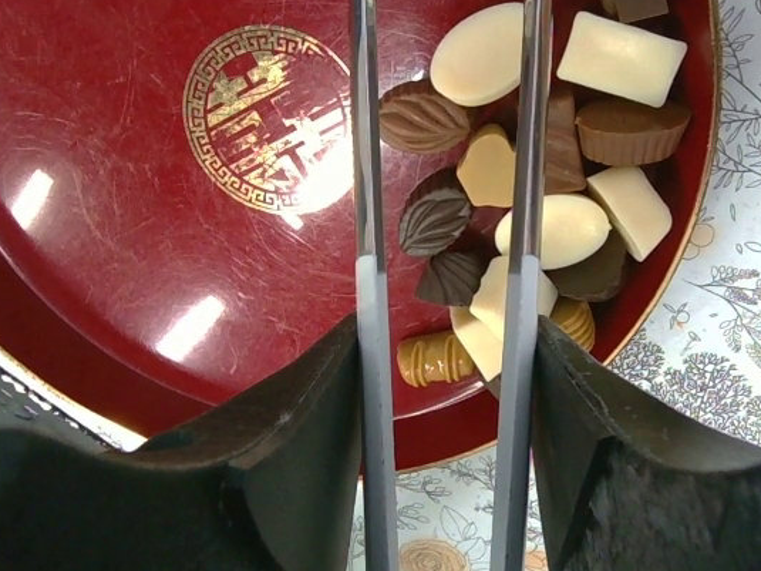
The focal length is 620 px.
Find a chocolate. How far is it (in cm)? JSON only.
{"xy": [434, 219], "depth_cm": 22.3}
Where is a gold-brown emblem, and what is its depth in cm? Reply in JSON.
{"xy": [266, 84], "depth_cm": 22.1}
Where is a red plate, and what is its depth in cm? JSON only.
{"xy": [124, 29], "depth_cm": 21.7}
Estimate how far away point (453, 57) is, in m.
0.197
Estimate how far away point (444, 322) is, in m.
0.257
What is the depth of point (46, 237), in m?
0.256
